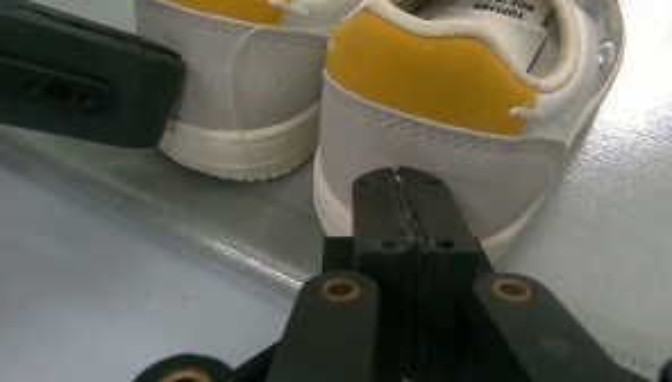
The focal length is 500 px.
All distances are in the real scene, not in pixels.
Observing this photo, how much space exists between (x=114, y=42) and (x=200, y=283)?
66mm

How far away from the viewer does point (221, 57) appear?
0.424 feet

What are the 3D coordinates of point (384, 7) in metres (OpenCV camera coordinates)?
(0.008, -0.032, 0.084)

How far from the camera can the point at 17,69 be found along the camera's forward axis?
10.7 centimetres

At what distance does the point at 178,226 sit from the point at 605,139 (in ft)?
0.475

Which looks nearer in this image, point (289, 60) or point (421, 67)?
point (421, 67)

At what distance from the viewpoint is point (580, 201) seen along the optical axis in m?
0.153

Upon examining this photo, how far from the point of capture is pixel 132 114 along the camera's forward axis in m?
0.126

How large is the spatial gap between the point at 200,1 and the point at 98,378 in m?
0.097

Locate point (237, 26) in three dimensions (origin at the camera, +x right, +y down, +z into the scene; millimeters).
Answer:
(-25, -41, 124)

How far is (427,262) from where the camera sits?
0.236 feet

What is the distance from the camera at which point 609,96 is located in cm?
18.2

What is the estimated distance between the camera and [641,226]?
5.79 inches

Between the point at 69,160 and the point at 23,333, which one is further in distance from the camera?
the point at 69,160

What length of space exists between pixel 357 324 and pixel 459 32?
0.159ft

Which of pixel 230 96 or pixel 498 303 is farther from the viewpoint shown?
pixel 230 96

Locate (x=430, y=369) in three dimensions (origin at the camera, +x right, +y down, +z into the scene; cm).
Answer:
(1.4, 2.7, 7.5)

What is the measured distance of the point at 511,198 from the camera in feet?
0.309

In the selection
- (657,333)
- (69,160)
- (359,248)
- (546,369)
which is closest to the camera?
(546,369)

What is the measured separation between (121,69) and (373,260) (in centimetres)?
8.2

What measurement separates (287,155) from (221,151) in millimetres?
20

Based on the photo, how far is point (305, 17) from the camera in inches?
4.93

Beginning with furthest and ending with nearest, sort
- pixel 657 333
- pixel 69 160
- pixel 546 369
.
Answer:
1. pixel 69 160
2. pixel 657 333
3. pixel 546 369
